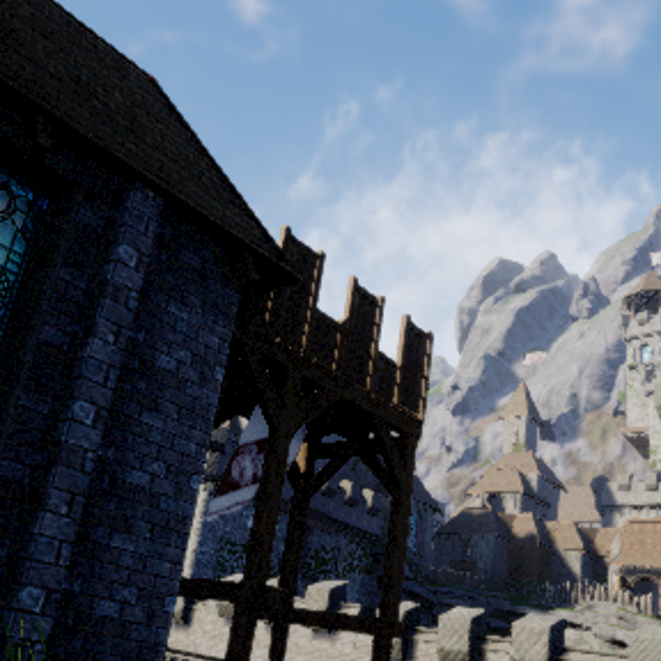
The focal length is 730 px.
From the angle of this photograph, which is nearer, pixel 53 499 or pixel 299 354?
pixel 53 499

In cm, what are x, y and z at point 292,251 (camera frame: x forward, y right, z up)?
(1416, -80, 147)

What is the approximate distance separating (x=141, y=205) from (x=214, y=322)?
1.92 meters

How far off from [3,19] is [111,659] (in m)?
7.59

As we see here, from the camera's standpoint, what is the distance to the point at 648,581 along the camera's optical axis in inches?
3016

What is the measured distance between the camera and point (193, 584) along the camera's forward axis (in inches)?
512

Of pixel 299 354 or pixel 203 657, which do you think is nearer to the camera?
pixel 299 354

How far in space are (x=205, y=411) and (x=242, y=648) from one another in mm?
4627

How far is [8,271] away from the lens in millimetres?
7722

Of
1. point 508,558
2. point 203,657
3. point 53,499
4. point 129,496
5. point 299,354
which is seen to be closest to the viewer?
point 53,499

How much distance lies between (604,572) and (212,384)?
2938 inches

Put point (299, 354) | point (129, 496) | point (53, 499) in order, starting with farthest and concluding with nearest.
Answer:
point (299, 354)
point (129, 496)
point (53, 499)

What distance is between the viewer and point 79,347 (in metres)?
7.95

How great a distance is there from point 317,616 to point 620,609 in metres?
55.3

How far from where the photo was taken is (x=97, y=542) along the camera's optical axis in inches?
310

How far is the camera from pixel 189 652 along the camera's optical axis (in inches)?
1438

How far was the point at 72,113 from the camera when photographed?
27.3 feet

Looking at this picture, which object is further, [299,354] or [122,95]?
[299,354]

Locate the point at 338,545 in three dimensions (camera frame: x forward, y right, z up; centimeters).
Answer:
(6050, 40, -1803)

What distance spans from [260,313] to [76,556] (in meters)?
6.34

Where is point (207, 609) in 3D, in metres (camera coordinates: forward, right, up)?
(36.96, -6.52, -14.59)

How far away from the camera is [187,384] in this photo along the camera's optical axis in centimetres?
927

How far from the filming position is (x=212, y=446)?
5204 cm
